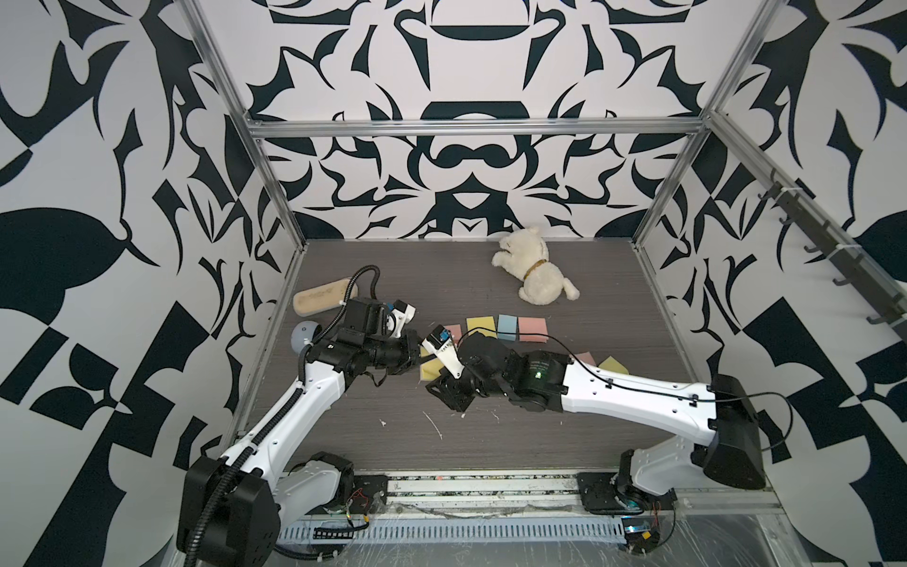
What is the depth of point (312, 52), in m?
0.815
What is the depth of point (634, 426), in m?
0.478
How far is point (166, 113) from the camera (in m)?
0.698
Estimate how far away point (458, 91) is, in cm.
88.2
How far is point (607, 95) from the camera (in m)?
0.900
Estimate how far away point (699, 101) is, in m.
0.906
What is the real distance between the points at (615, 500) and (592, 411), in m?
0.397
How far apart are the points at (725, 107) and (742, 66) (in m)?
0.095
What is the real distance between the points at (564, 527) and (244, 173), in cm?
115.1
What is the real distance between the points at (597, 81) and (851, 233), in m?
0.577
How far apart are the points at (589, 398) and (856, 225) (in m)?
0.569
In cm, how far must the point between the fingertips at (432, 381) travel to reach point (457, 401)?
10.8
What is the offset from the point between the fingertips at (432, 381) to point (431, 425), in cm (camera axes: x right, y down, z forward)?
-1.0, 14.3, 13.0
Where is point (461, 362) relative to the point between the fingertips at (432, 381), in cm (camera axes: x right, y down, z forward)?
5.5, -7.9, -17.7
